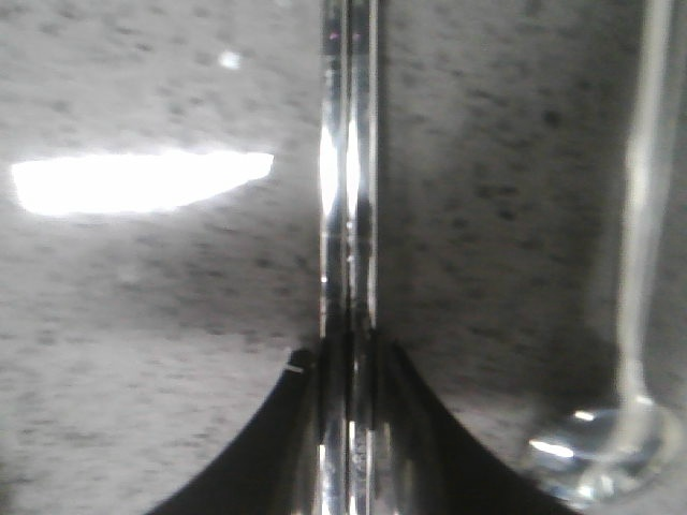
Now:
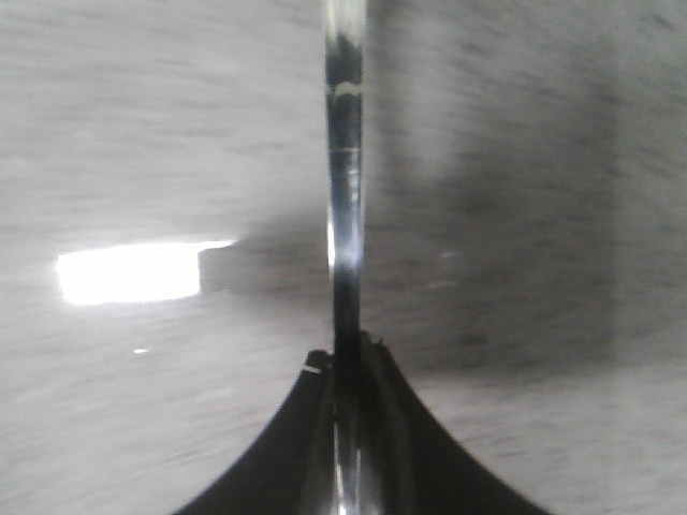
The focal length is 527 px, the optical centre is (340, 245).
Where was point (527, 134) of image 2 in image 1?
out of view
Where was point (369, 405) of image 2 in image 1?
on the gripper
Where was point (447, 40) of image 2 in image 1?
out of view
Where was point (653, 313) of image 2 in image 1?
out of view
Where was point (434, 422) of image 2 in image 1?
on the gripper
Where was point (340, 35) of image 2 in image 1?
out of view
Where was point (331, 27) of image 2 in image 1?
out of view
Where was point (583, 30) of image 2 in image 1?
out of view
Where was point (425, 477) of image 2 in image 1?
on the gripper
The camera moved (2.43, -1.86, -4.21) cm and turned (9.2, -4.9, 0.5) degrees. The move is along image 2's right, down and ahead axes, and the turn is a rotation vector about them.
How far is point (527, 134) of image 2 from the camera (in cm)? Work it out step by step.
Same point in image 1: out of view, so can't triangulate
Depth by eye ~ 13.8 cm
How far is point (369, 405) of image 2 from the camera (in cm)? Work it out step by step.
Same point in image 1: it moves with the camera, so can't triangulate
Depth by eye ~ 9.1 cm
